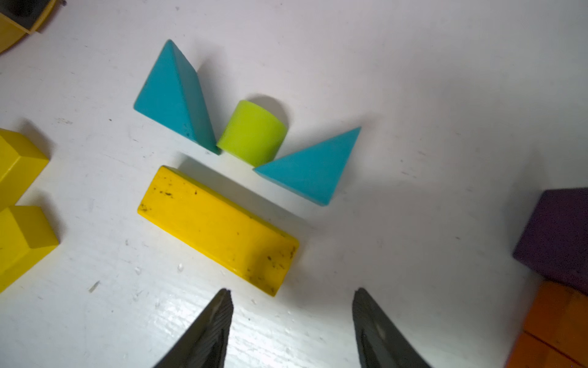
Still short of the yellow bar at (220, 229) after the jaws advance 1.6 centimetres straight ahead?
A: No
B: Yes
B
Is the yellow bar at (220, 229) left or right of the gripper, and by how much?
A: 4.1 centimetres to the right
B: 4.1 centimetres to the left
B
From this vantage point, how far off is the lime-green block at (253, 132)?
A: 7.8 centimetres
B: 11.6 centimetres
B
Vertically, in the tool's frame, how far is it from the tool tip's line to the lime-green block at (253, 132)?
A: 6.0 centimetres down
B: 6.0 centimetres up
B
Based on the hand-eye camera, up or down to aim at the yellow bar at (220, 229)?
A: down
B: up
B
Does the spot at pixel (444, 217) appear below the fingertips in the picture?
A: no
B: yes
A
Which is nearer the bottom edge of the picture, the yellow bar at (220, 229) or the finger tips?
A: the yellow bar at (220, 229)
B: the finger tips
B
